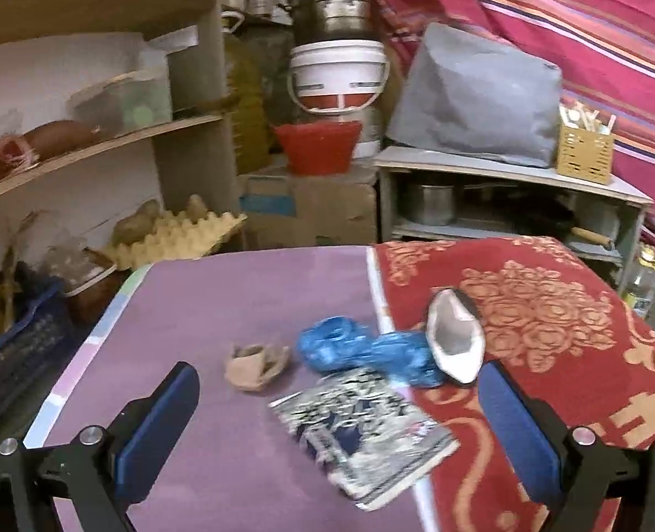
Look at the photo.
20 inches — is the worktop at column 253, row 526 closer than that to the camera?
yes

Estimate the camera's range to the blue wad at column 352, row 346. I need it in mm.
270 millimetres

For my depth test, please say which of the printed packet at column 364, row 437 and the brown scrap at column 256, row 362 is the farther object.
the brown scrap

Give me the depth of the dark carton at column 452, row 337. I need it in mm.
252 millimetres

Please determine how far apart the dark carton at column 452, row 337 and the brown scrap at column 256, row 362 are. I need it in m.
0.159 metres

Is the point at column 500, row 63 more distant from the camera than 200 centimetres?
no

